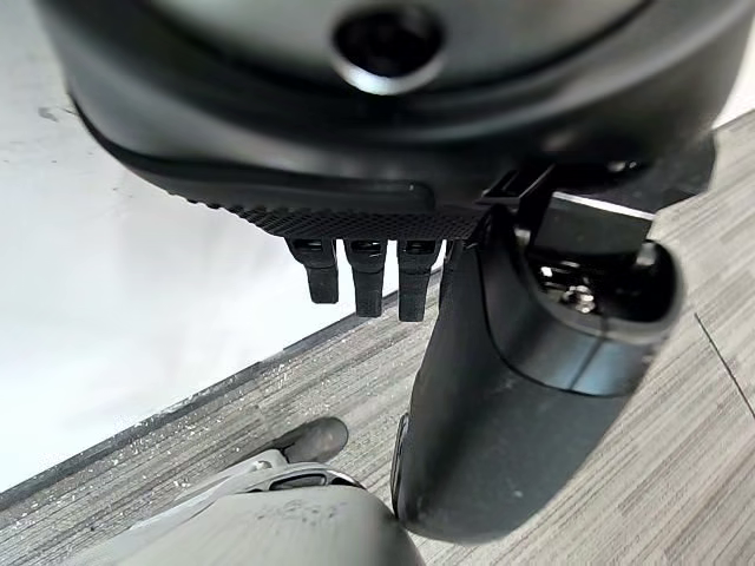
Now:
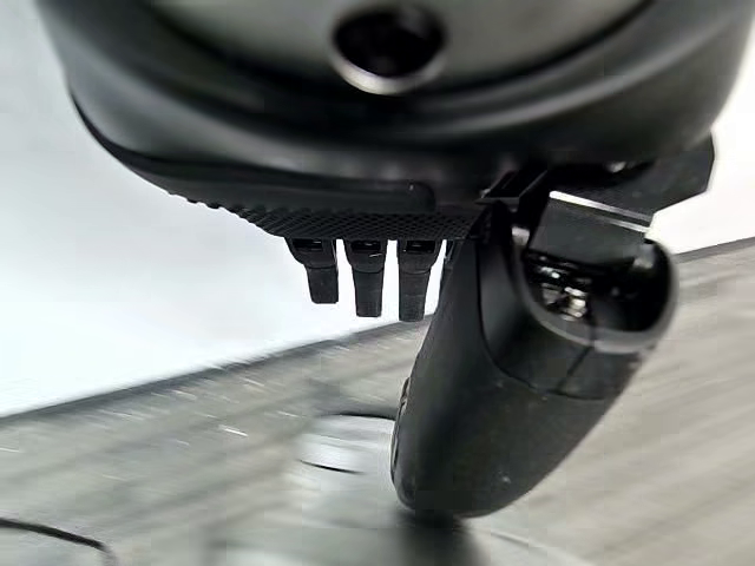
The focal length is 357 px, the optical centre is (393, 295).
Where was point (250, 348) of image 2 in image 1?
[181, 392]
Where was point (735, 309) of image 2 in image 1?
hidden
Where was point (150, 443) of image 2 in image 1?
[92, 525]
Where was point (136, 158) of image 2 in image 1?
on the gripper
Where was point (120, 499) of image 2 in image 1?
out of view
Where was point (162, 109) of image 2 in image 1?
on the gripper
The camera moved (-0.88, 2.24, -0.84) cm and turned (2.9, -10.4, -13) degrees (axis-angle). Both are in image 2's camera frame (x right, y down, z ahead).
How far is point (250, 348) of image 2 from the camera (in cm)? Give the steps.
In image 1: (181, 392)
Lens distortion: small
With the camera's turn undone = (181, 392) rotated by (-2.9, 10.4, 13) degrees = (242, 362)
Parallax in y = 362 − 348 = 14 px
Pixels from centre = 362 − 295 = 67 px
Depth = (focal length × move down − pixels from centre × move ahead) / parallax = (357 × 2.24 − 67 × (-0.84)) / 14 = (799.68 − (-56.28)) / 14 = 855.96 / 14 = 61.1 cm
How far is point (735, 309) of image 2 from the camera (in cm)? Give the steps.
In image 1: hidden, so can't triangulate
Estimated depth ≈ 79.8 cm
